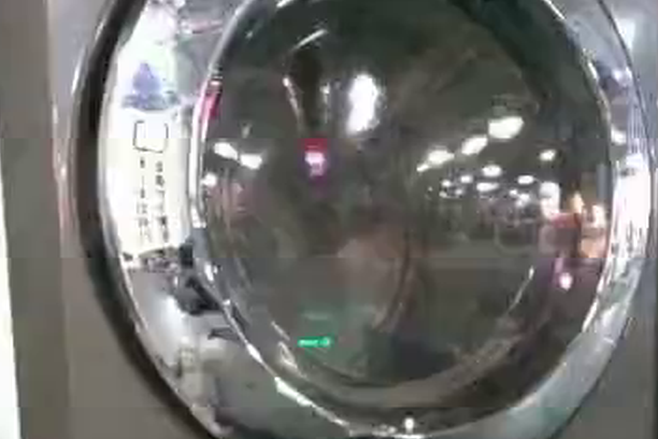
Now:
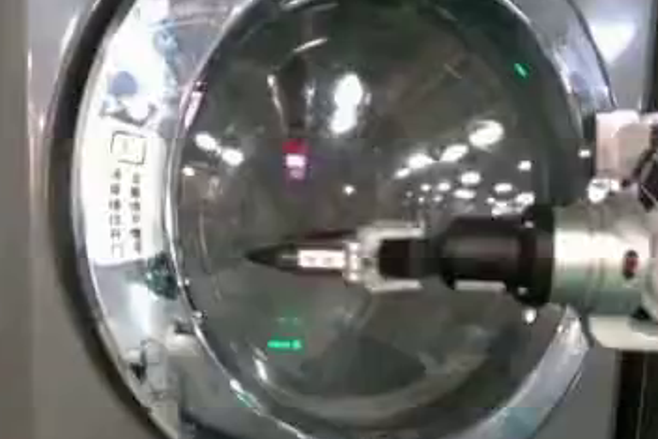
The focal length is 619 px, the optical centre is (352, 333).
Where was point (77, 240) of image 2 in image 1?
[106, 237]
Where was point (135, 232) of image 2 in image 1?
[162, 220]
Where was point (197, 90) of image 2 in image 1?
[214, 79]
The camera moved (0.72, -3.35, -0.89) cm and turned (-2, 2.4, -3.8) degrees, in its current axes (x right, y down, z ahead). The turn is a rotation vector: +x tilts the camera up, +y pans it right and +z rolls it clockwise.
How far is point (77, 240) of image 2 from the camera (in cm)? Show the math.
Match in image 1: (106, 237)
Lens distortion: small
Without the rotation = (106, 237) rotated by (2, -2.4, 3.8) degrees = (82, 195)
Disparity in y = 195 - 240 = -45 px
Pixels from centre = 195 - 333 = -138 px
Depth = (focal length * move down - pixels from centre * move ahead) / disparity = (619 * (-3.35) - (-138) * (-0.89)) / (-45) = (-2073.65 - 122.82) / (-45) = -2196.47 / (-45) = 48.8 cm
